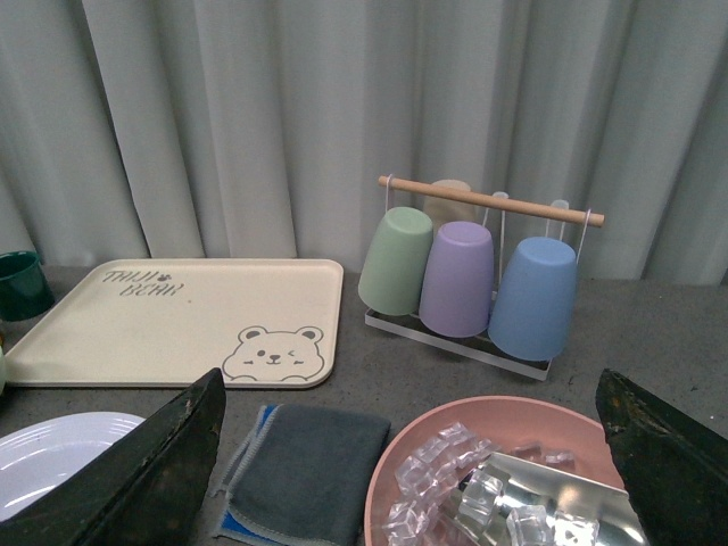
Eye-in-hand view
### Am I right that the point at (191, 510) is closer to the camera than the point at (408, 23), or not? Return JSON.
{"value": true}

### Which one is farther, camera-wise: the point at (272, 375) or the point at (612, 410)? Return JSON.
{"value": "point at (272, 375)"}

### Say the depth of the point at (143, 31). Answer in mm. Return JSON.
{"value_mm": 531}

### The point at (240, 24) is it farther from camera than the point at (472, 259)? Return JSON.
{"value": true}

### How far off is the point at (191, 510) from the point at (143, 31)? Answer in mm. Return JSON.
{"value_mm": 603}

